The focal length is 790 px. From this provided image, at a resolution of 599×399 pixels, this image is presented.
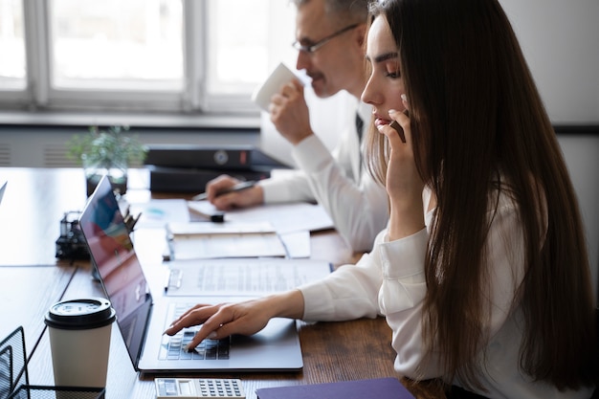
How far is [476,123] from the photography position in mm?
1144

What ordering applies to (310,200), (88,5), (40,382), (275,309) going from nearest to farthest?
(40,382)
(275,309)
(310,200)
(88,5)

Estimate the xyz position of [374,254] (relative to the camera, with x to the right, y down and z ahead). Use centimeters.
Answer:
(14, 11, 152)

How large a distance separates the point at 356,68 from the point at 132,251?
3.03 ft

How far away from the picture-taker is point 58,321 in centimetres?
97

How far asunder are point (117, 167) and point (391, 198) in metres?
1.10

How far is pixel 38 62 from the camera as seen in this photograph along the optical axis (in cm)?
369

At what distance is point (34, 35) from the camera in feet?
12.0

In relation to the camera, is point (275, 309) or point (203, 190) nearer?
point (275, 309)

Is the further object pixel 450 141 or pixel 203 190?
pixel 203 190

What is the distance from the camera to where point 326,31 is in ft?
6.78

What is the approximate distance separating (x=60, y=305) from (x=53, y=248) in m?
0.78

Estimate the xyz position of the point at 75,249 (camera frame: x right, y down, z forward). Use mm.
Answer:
(-476, 106, 1672)

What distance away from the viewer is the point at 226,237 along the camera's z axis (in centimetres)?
191

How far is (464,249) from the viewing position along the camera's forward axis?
44.3 inches

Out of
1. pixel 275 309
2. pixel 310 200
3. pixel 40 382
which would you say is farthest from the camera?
pixel 310 200

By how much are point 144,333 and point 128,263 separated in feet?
0.45

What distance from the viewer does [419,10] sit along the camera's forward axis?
116 centimetres

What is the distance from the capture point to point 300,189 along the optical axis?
2279 millimetres

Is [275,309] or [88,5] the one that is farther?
[88,5]

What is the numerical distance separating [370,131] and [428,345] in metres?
0.48

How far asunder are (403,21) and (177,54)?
2.71 meters

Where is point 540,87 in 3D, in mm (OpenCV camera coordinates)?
(824, -383, 2697)
